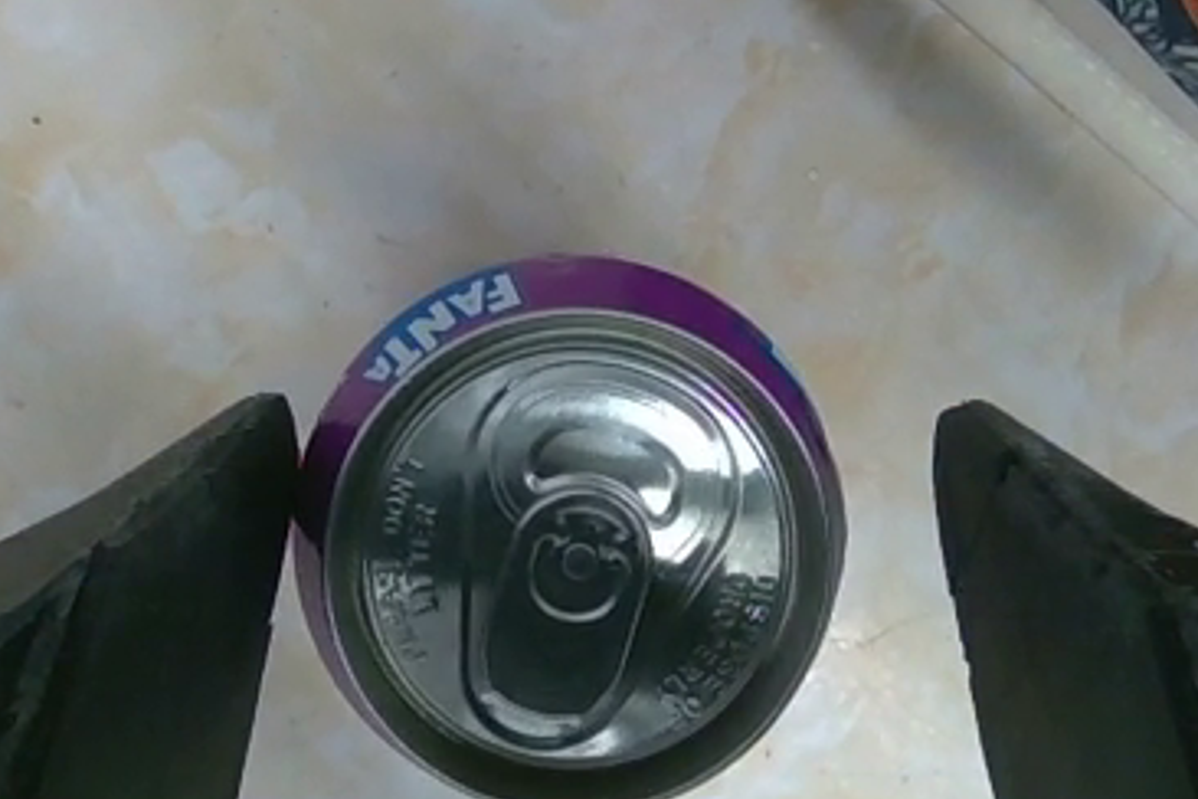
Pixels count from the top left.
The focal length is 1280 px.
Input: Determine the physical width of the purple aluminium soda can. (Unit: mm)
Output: ~59 millimeters.
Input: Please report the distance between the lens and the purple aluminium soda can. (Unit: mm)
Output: ~134 millimeters.
